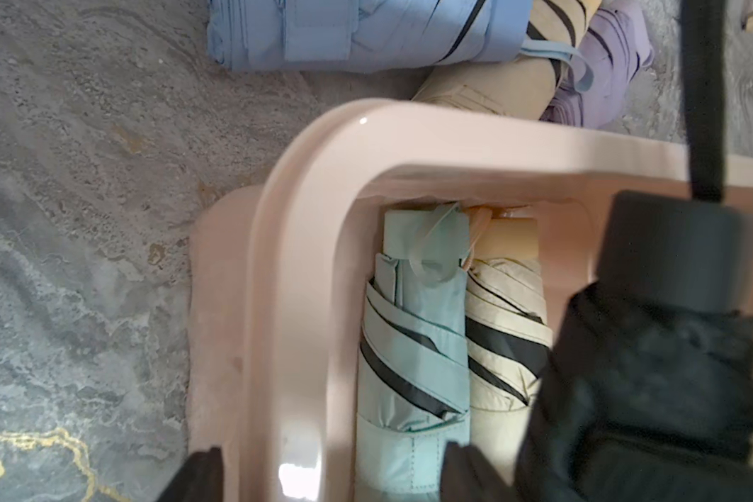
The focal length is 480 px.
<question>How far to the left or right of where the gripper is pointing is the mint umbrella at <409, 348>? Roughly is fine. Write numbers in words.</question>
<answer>Right: three centimetres</answer>
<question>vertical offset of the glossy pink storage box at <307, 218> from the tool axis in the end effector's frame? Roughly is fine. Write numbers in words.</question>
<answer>Up: four centimetres</answer>
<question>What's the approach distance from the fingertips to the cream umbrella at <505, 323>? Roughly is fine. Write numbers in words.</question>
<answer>Eleven centimetres</answer>
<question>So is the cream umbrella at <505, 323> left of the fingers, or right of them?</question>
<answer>Right</answer>
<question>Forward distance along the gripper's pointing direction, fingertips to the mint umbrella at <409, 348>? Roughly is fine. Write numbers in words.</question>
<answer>Nine centimetres</answer>
